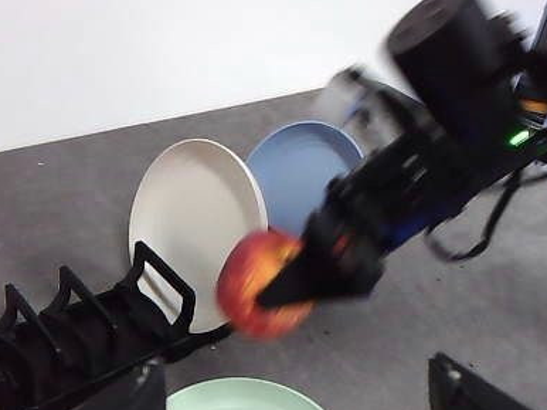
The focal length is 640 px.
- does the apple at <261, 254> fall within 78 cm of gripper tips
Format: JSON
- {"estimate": true}
